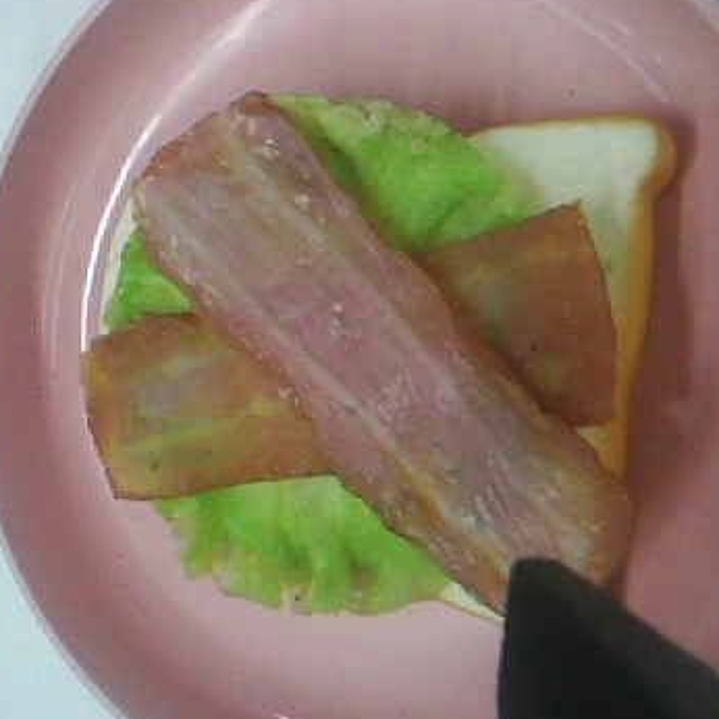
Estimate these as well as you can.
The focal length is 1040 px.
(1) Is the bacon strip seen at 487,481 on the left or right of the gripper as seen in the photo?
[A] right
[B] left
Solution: A
